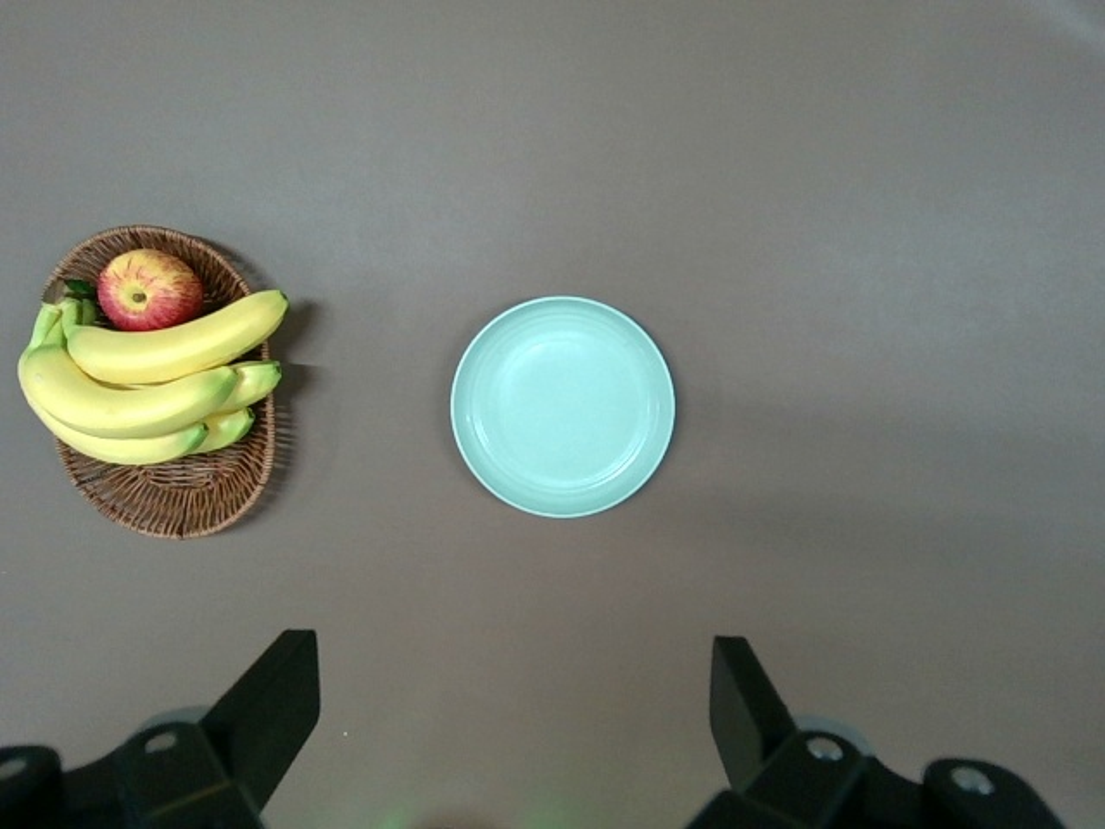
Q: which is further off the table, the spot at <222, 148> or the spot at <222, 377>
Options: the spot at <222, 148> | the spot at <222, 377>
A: the spot at <222, 377>
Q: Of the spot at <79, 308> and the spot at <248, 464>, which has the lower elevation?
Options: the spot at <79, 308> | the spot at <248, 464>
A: the spot at <248, 464>
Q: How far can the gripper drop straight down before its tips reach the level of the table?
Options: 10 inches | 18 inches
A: 18 inches
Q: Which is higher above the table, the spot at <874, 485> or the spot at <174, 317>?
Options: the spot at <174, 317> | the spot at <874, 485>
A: the spot at <174, 317>
